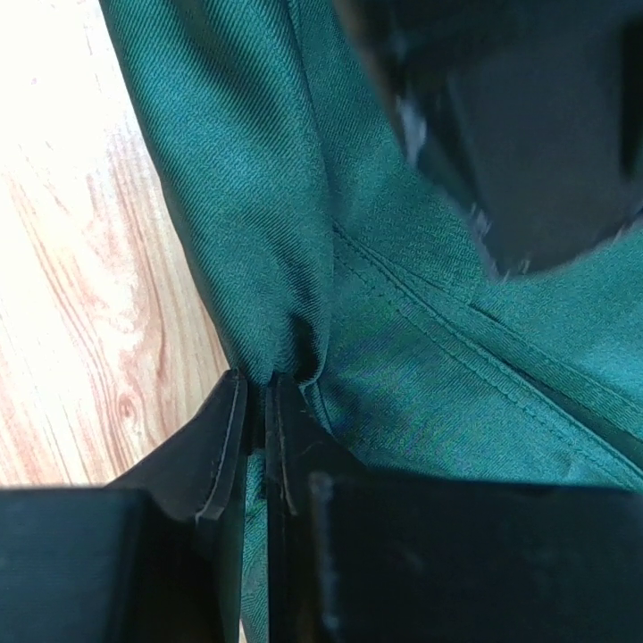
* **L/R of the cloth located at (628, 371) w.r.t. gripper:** right
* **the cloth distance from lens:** 17.2 cm
